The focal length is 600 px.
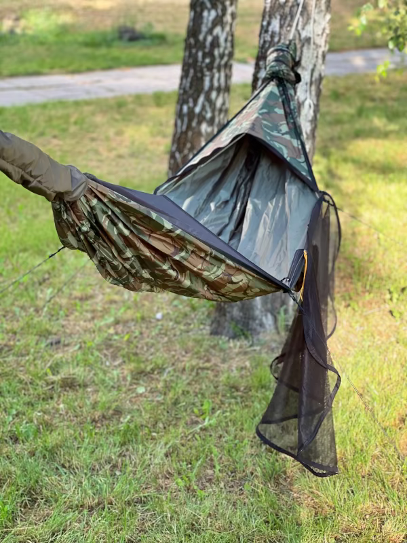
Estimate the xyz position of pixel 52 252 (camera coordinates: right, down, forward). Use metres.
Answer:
(-1.04, -0.13, 4.14)

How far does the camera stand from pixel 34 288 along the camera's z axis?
12.4ft

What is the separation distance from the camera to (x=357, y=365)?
2.94m

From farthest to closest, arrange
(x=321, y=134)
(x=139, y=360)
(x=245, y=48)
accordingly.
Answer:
(x=245, y=48)
(x=321, y=134)
(x=139, y=360)

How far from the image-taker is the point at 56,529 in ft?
7.00

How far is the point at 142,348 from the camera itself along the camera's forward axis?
10.7 feet

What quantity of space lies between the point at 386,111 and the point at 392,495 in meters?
6.38

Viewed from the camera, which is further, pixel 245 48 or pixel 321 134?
pixel 245 48

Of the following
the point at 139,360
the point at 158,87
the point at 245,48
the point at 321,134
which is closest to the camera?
the point at 139,360

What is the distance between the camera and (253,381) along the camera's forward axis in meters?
2.92

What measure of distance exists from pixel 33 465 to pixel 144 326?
1214 mm

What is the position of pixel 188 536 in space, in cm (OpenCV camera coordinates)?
(-5, 94, 213)

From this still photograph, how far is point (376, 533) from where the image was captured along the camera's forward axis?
2119mm

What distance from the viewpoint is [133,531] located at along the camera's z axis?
2.15 m

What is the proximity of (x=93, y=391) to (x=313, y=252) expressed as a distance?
4.39 feet

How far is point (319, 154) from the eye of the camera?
6207 millimetres

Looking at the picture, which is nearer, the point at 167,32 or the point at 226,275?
the point at 226,275

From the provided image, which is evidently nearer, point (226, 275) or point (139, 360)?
point (226, 275)

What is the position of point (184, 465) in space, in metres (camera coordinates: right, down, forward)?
(-0.08, 0.79, 2.43)

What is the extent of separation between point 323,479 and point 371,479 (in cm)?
19

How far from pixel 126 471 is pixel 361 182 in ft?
12.3

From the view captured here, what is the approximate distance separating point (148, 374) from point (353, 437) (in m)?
1.08

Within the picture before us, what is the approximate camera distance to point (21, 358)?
10.2 feet
